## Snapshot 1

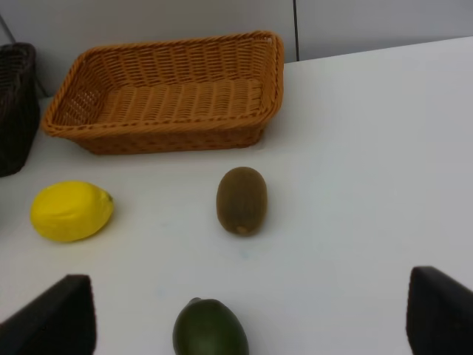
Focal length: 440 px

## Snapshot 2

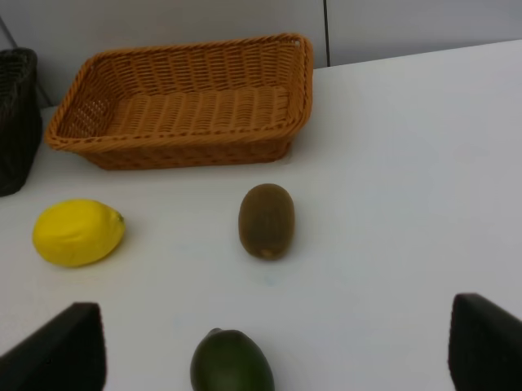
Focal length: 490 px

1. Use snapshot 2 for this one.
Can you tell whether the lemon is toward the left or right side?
Left.
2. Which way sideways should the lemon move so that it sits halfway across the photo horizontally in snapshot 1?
Right.
